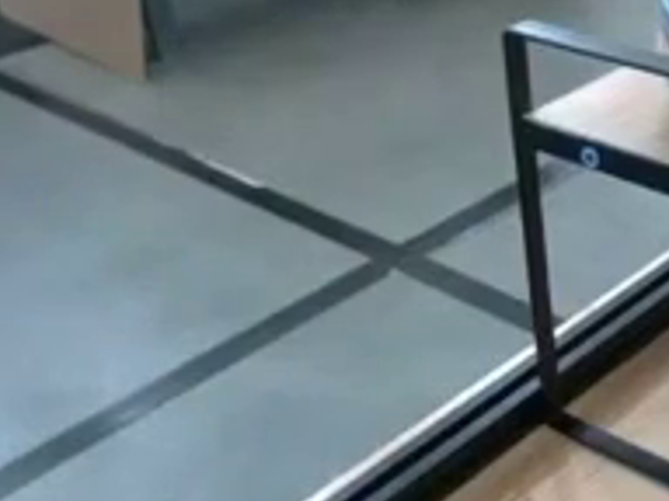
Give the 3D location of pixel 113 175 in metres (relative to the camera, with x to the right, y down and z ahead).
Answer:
(-0.514, -0.173, 2.979)

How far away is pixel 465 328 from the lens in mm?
2137

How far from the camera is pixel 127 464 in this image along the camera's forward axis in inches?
76.75

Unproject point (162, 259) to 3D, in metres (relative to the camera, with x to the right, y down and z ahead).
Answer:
(-0.349, 0.024, 2.560)

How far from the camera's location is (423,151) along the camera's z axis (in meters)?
2.868

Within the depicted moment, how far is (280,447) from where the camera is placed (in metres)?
1.912

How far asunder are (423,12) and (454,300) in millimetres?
1761

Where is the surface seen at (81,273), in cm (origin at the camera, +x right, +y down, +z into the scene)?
(-51.0, 5.5, 256.4)

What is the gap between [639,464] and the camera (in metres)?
0.447

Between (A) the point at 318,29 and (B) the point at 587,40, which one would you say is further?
(A) the point at 318,29

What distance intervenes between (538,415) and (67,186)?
257.3cm

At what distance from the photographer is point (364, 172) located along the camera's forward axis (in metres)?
2.793

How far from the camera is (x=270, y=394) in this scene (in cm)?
204.9

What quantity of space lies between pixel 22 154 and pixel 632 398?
2825 millimetres

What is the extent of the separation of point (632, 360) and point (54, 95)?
10.347 ft

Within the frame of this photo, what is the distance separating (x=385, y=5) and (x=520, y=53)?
3.559 m

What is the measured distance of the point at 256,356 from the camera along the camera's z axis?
7.120 ft

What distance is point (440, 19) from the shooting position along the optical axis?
3683 millimetres

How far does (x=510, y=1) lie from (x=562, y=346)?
3407mm
